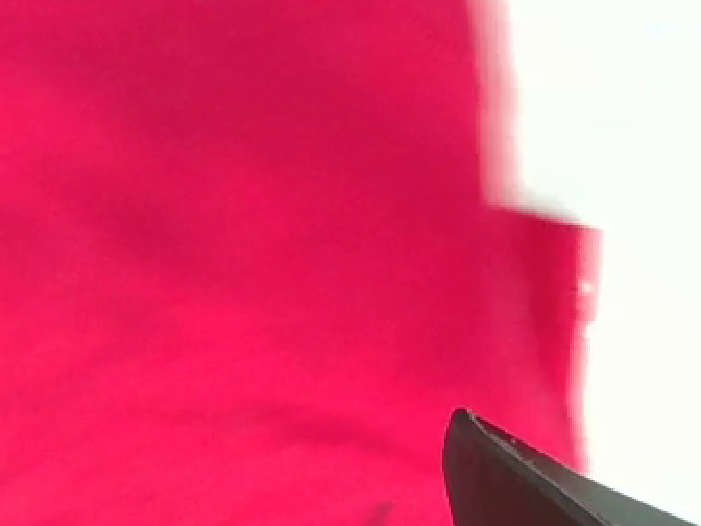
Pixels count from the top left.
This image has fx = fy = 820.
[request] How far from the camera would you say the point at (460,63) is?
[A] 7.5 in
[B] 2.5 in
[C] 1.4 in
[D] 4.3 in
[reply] A
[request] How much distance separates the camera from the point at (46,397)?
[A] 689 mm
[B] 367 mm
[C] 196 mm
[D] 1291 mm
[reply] C
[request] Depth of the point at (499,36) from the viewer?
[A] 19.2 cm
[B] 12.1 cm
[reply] A
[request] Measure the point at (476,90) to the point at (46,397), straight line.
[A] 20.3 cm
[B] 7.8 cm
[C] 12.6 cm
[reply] C
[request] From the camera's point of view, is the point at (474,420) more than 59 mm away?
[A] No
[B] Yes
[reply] B
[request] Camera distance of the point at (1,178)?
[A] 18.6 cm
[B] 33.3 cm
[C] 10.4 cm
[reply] A
